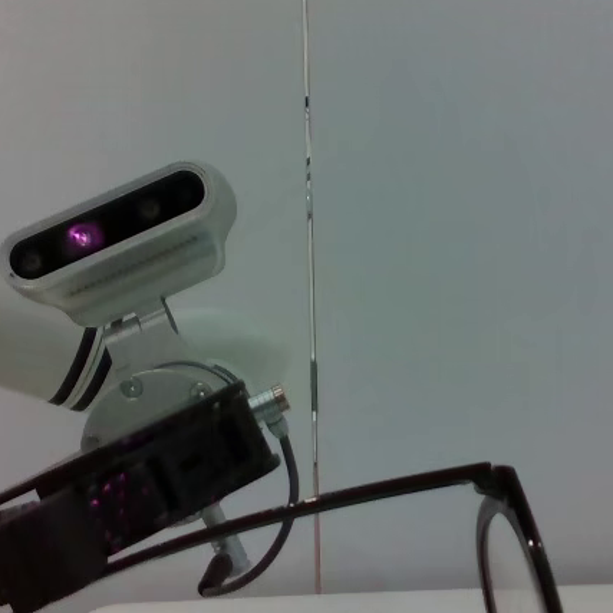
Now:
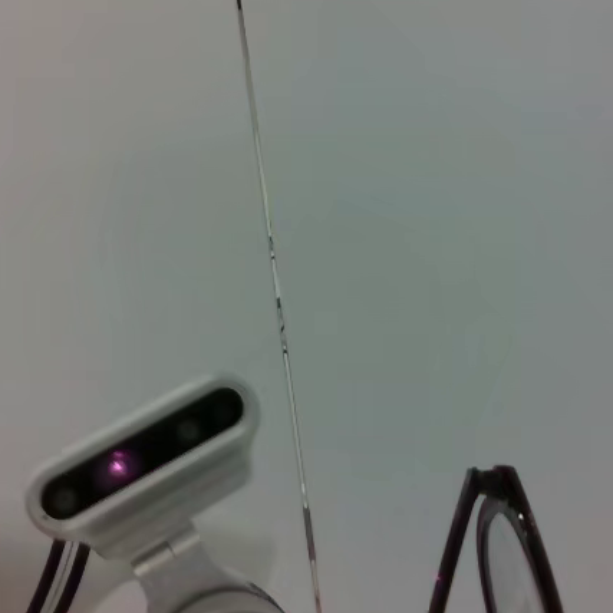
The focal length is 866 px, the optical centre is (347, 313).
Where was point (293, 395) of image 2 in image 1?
[312, 253]
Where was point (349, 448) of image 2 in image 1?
[361, 312]
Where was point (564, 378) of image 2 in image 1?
[584, 266]
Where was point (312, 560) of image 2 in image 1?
[314, 412]
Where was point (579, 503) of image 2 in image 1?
[580, 389]
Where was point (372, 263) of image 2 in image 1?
[406, 127]
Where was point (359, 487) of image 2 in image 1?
[367, 350]
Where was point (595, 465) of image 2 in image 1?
[601, 355]
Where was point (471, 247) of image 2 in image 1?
[509, 122]
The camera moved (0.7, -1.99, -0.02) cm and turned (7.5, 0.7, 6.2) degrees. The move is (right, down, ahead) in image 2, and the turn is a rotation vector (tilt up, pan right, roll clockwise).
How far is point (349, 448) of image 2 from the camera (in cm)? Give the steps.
Match in image 1: (361, 312)
Lens distortion: small
Without the rotation = (361, 312) rotated by (-7.5, -0.7, -6.2) degrees = (356, 425)
Disparity in y = 425 - 448 = -23 px
Pixels from centre = 425 - 313 = 112 px
Depth = (focal length * move down - pixels from centre * move ahead) / disparity = (866 * (-1.99) - 112 * (-0.02)) / (-23) = (-1723.34 - (-2.24)) / (-23) = -1721.1 / (-23) = 74.8 cm
